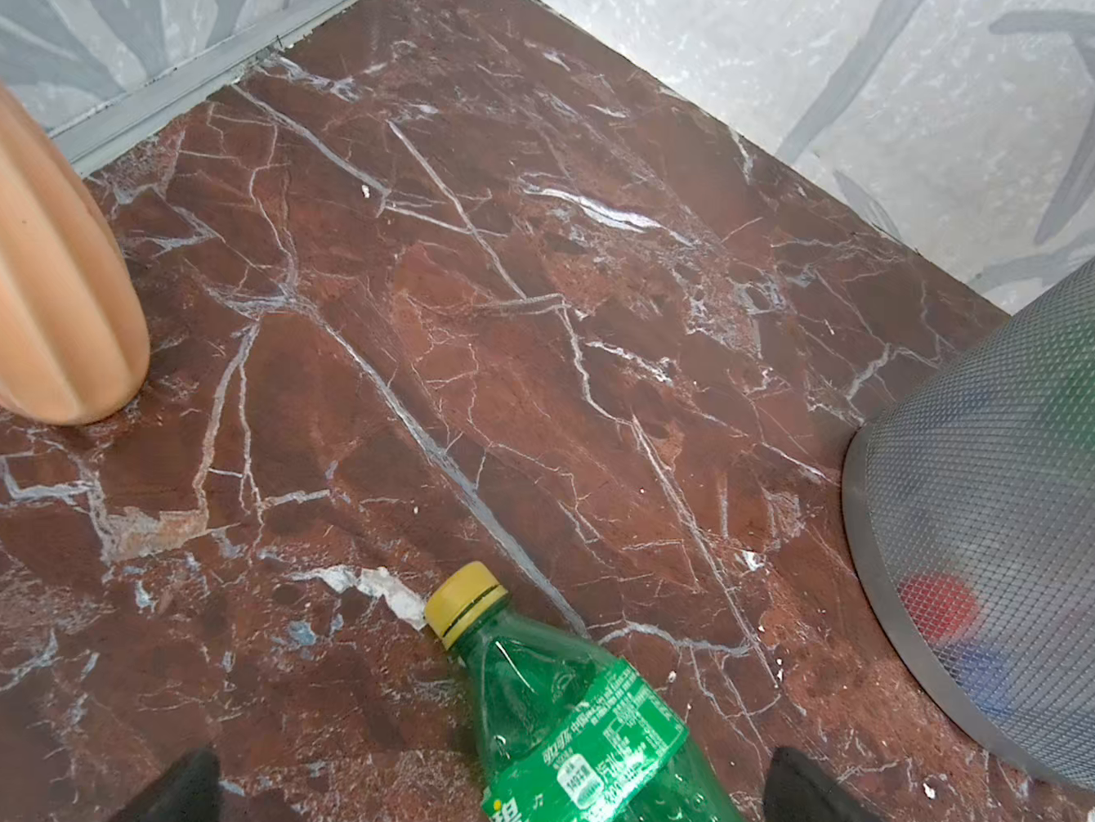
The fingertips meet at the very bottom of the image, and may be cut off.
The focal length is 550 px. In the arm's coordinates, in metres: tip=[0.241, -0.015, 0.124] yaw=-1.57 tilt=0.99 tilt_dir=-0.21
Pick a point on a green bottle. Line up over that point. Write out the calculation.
Green bottle: at (615, 815)
Spot straight below the gripper: (381, 790)
Gap right in the image ≈ 0.070 m
Gap up in the image ≈ -0.008 m
Image right, in the arm's axes = (cos(yaw), sin(yaw)) = (cos(-1.57), sin(-1.57)) = (0.001, -1.000)
Image up, in the arm's axes = (-sin(yaw), cos(yaw)) = (1.000, 0.001)
Move = gap right × image right + gap up × image up = 0.070 × (0.001, -1.000) + (-0.008) × (1.000, 0.001) = (-0.008, -0.070) m
Goal = tip + move = (0.241, -0.015) + (-0.008, -0.070) = (0.233, -0.085) m
Length of the move = √((-0.008)² + (-0.070)²) = 0.070 m
Lined up to begin with (within 0.02 m)? 0.070 ≥ 0.02, so no
